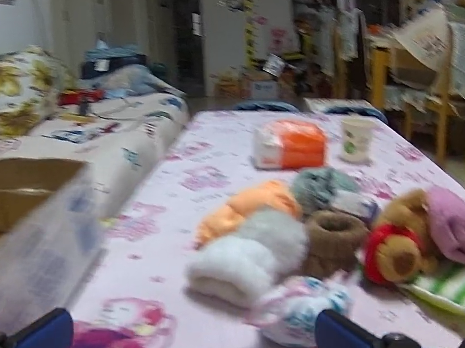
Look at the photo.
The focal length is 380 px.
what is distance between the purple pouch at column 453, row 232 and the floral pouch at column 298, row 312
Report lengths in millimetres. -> 167
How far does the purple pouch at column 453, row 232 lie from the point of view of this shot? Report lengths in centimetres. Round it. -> 27
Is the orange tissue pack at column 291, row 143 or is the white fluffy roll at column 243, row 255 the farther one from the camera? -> orange tissue pack
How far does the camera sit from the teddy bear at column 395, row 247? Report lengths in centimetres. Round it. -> 29
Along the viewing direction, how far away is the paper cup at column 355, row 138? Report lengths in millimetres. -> 595
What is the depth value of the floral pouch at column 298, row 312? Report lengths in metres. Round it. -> 0.25
